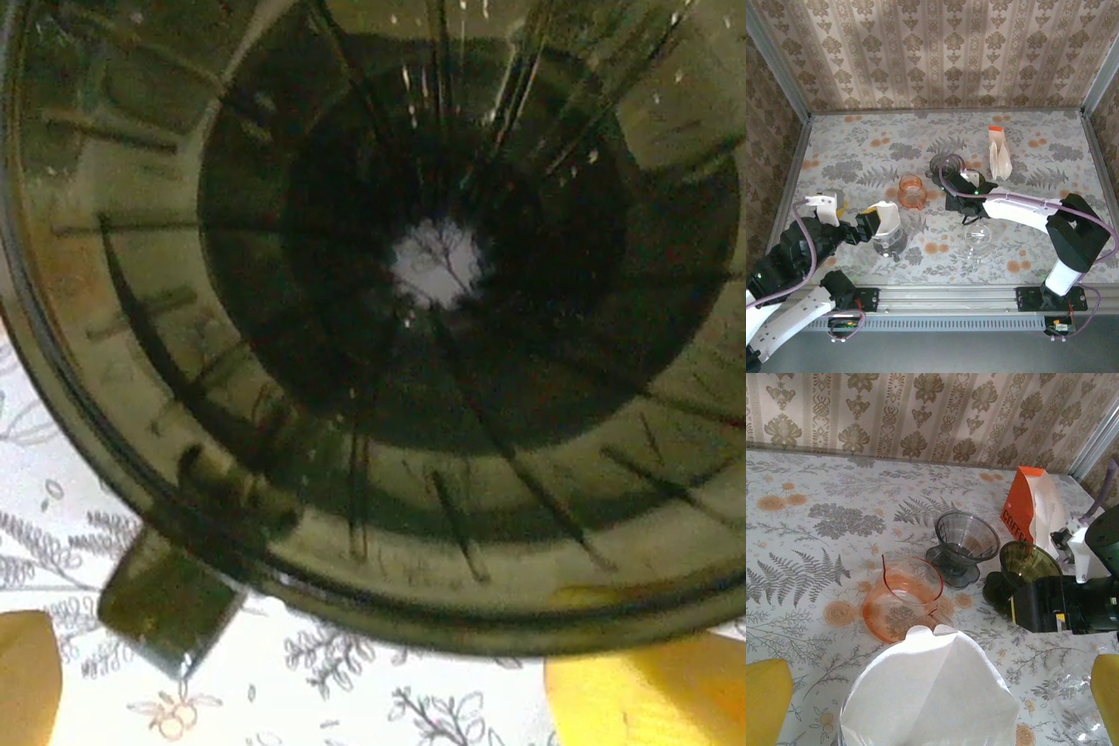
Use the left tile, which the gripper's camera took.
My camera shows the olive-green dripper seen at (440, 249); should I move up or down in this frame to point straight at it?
Up.
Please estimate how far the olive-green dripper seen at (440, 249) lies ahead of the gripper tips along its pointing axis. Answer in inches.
3.0 inches.
